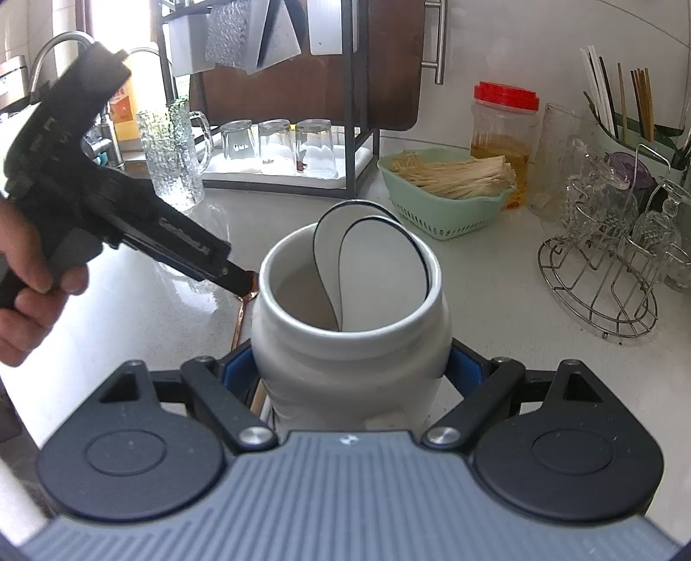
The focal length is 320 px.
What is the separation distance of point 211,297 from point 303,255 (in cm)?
19.7

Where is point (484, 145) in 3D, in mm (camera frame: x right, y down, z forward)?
(177, -158, 376)

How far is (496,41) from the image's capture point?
0.338 m

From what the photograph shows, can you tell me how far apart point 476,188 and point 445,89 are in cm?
22.2

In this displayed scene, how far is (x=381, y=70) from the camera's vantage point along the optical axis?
0.373 metres

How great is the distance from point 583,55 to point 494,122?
0.175 m

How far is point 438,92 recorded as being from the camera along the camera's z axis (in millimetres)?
419

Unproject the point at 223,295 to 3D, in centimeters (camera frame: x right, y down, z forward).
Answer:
(-11.8, 2.8, 27.8)

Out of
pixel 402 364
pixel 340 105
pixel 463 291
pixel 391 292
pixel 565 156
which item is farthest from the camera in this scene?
pixel 340 105

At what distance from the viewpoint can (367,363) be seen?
0.256ft

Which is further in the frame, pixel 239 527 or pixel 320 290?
pixel 320 290

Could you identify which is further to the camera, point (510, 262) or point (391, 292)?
point (510, 262)

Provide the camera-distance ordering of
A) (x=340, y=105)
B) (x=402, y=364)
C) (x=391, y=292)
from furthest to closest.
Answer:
1. (x=340, y=105)
2. (x=391, y=292)
3. (x=402, y=364)

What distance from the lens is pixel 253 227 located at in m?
0.367

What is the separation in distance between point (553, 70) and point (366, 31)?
0.275 metres

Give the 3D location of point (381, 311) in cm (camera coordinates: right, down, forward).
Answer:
(1.1, 1.7, 11.3)

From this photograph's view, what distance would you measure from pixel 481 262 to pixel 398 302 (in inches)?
9.18

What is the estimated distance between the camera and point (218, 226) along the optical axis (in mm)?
370

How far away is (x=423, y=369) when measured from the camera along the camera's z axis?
8.6 cm

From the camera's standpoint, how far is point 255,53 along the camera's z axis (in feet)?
1.072

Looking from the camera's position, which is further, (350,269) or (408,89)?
(408,89)

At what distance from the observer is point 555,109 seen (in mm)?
336

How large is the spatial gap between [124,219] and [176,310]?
16.1 cm
